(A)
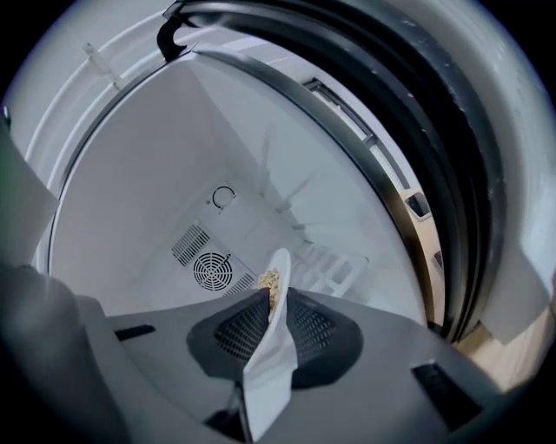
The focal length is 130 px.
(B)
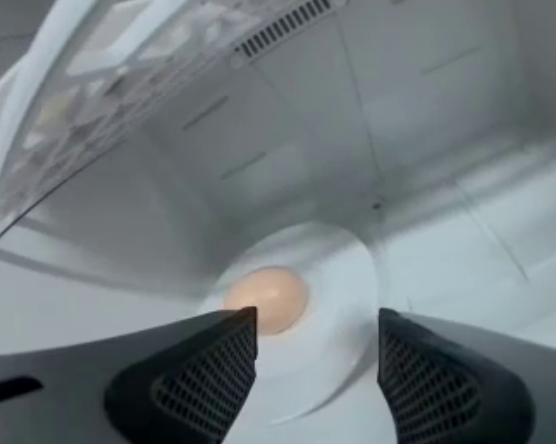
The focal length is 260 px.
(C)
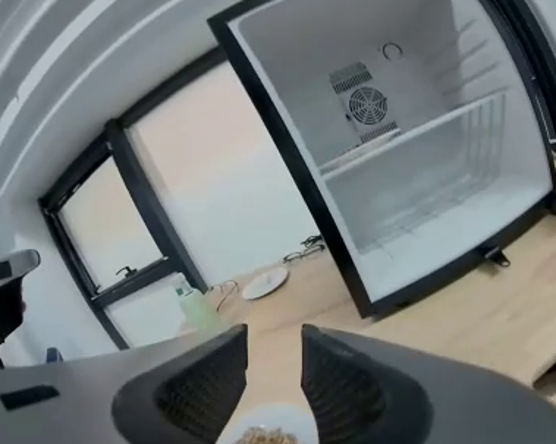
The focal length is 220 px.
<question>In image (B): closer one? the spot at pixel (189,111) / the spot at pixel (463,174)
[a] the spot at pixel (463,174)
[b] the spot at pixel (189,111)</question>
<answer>a</answer>
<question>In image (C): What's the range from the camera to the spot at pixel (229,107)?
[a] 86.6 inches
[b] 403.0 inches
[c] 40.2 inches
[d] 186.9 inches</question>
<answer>c</answer>
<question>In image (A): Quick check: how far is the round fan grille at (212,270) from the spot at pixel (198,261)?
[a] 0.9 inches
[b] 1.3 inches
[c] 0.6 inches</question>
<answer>b</answer>
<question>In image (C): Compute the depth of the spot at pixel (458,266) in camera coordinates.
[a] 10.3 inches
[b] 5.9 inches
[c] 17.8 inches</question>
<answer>a</answer>
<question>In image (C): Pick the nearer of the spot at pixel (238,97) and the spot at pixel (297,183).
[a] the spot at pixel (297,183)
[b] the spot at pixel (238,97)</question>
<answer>a</answer>
